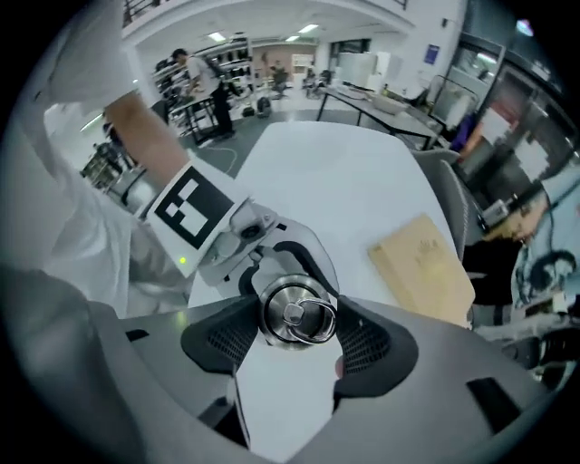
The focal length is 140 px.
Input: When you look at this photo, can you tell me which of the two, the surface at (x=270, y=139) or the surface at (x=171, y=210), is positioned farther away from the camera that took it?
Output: the surface at (x=270, y=139)
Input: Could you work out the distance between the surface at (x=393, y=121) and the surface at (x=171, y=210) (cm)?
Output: 119.5 centimeters
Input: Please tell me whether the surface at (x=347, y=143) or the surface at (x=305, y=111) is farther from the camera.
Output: the surface at (x=305, y=111)
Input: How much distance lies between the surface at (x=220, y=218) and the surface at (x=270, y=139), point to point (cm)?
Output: 44.8 centimeters
